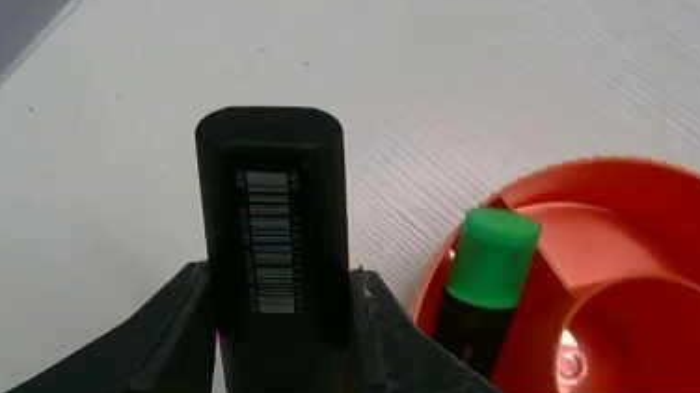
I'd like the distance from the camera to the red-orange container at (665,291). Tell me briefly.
Close to 23.2 cm.
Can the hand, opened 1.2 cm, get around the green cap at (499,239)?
No.
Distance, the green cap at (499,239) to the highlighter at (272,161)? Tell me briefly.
Roughly 13.8 cm.
